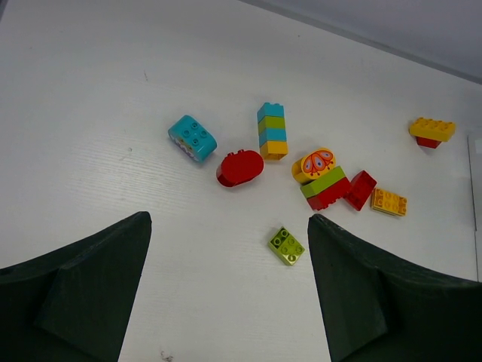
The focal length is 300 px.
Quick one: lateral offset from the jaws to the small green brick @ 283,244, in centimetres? Right: 7 cm.
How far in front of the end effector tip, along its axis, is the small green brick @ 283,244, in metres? 0.11 m.
